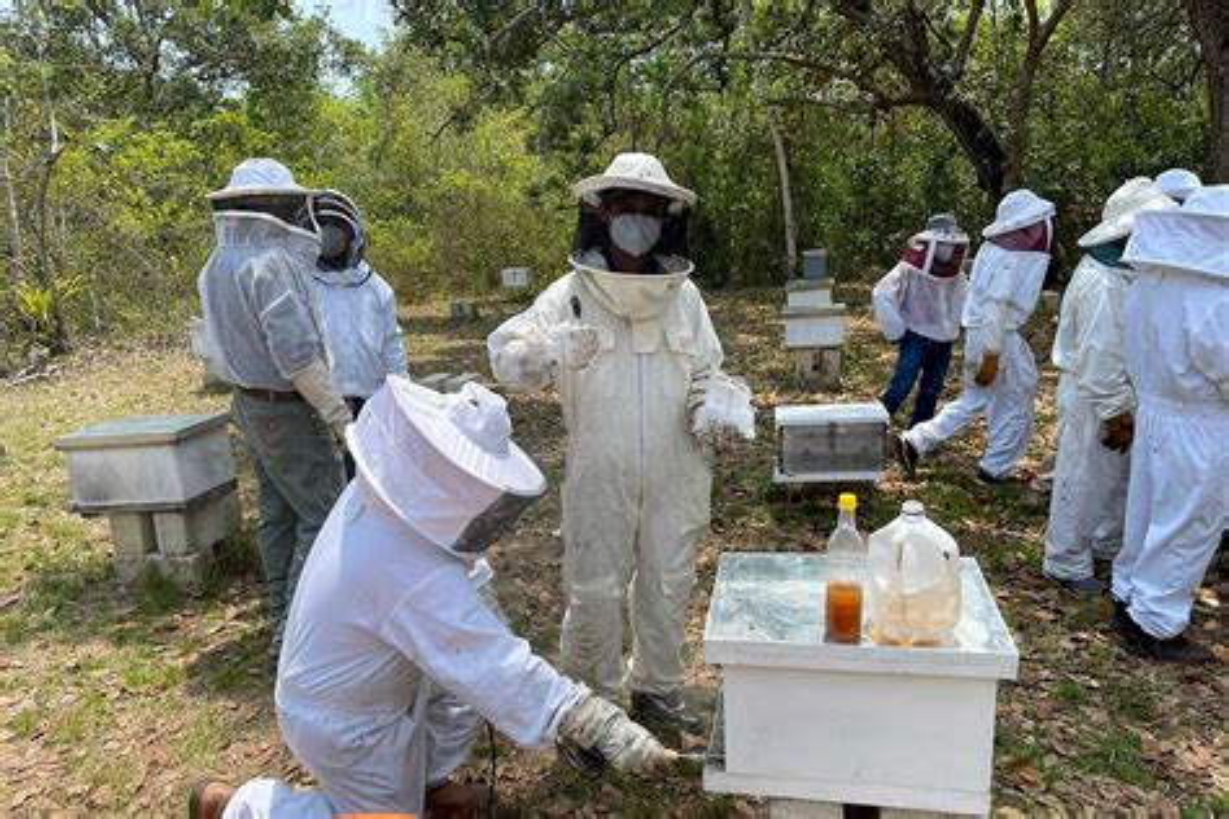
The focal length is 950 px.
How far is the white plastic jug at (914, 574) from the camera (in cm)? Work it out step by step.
Endpoints: (914, 499), (913, 646)
Physical size ≈ 32.7 cm
Size in the image = √((914 − 913)² + (646 − 499)²) = 147 px
Depth = focal length × physical size ÷ size in the image = 950 × 32.7 ÷ 147 = 211.3 cm
